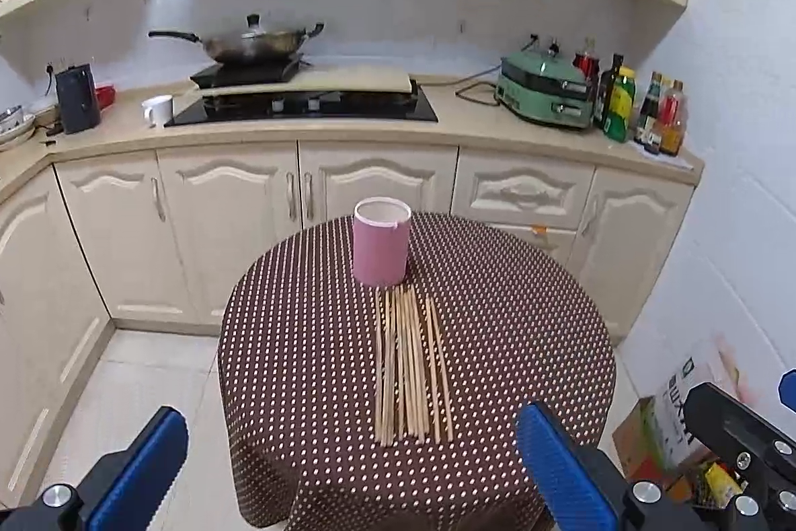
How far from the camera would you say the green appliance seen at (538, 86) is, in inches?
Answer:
38.0 in.
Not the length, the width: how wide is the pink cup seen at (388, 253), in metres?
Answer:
0.077 m.
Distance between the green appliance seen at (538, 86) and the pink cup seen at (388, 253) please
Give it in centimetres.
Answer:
79.6 cm.
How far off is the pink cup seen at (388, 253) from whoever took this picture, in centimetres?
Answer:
57.0 cm.
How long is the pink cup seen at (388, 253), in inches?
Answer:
5.2 in.
